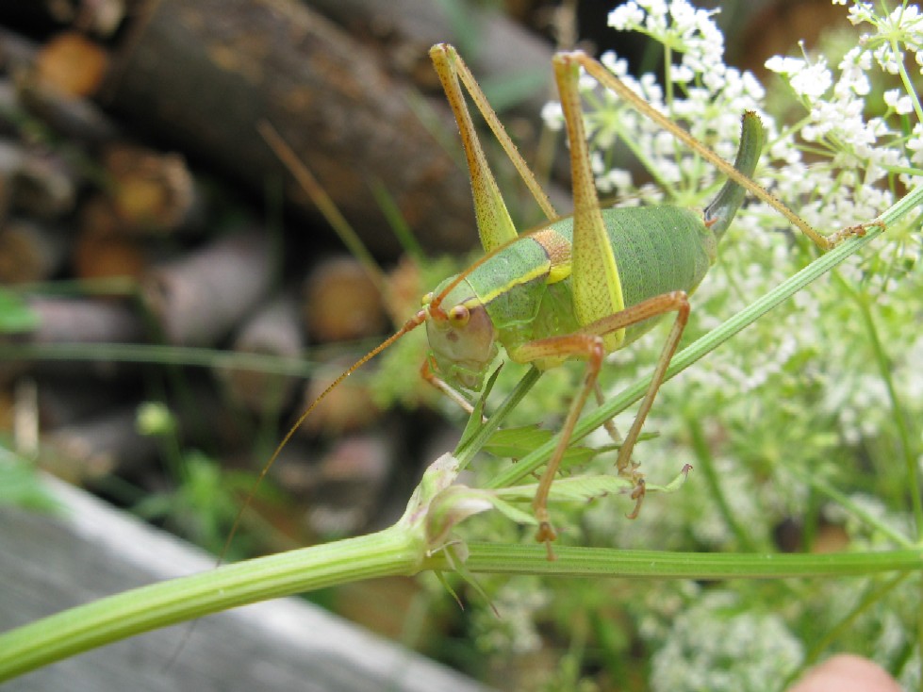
How long is the green bush cricket at its longest point?
A) 2.1 inches
B) 3.0 inches
A) 2.1 inches
How far away from the viewer does the green bush cricket sit?
A) 13.8 inches
B) 25.7 inches
C) 7.5 inches
D) 4.0 inches
D) 4.0 inches
